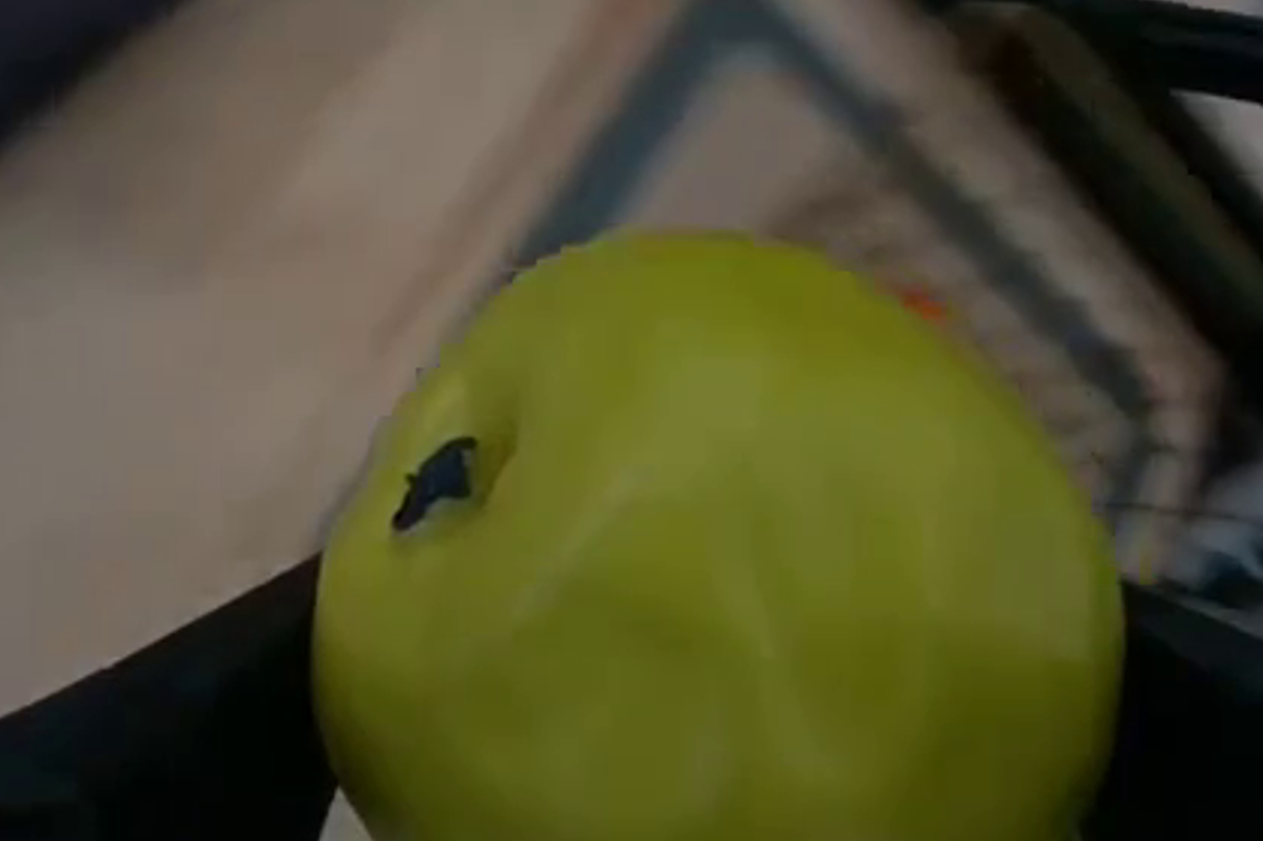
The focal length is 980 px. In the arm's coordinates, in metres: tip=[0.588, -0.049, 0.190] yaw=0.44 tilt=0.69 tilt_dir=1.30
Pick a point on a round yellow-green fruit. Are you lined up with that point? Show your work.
Round yellow-green fruit: pixel (718, 595)
Where the gripper would land, going straight down: (705, 607)
Error right in the image ≈ -0.018 m
Error up in the image ≈ 0.001 m
Image right, in the arm's axes = (cos(yaw), sin(yaw)) = (cos(0.44), sin(0.44)) = (0.905, 0.426)
Image up, in the arm's axes = (-sin(yaw), cos(yaw)) = (-0.426, 0.905)
Move = error right × image right + error up × image up = -0.018 × (0.905, 0.426) + 0.001 × (-0.426, 0.905) = (-0.017, -0.007) m
Target = tip + move = (0.588, -0.049) + (-0.017, -0.007) = (0.571, -0.056) m
Length of the move = √((-0.017)² + (-0.007)²) = 0.018 m
Lined up (within 0.02 m)? 0.018 < 0.02, so yes
